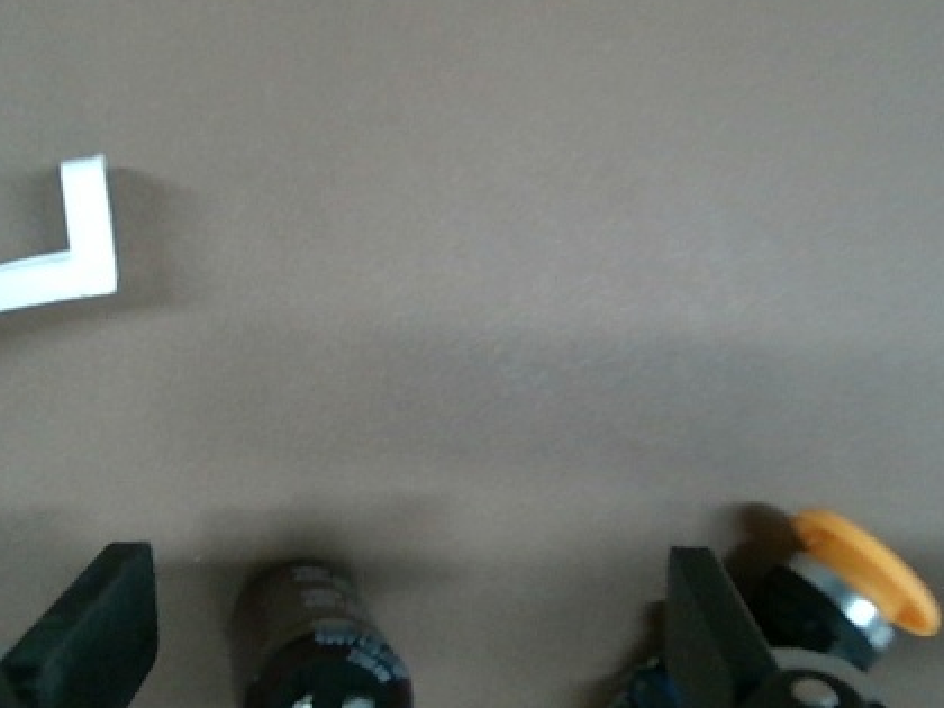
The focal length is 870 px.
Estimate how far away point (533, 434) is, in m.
0.204
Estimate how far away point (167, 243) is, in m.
0.180
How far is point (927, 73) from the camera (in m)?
0.245
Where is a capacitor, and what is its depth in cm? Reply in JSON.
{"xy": [327, 704], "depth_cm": 14.2}
